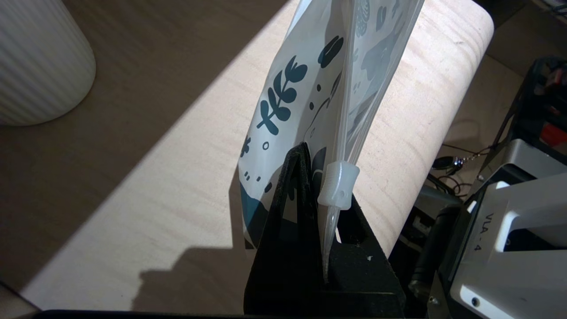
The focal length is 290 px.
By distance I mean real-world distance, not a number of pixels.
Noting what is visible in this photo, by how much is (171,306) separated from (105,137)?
5.10 inches

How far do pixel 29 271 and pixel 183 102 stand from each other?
0.495 feet

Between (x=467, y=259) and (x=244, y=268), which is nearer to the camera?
(x=244, y=268)

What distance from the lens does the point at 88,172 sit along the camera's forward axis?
203mm

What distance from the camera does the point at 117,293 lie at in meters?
0.185

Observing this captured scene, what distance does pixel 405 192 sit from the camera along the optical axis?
0.255 m

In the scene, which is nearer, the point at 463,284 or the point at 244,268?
the point at 244,268

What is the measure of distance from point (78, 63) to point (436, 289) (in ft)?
1.607

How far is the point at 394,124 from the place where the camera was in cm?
27.1

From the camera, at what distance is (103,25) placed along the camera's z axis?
0.234 m

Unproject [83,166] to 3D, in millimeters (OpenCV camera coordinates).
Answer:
(-142, 2, 203)

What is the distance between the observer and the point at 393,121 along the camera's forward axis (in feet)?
0.893

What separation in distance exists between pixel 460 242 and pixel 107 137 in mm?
469

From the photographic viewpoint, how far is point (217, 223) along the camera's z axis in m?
0.211

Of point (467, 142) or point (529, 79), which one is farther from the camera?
point (467, 142)

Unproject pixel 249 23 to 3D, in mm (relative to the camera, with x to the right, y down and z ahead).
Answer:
(-33, -131, 268)

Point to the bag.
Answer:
(305, 88)

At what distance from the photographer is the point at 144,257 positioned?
0.638ft
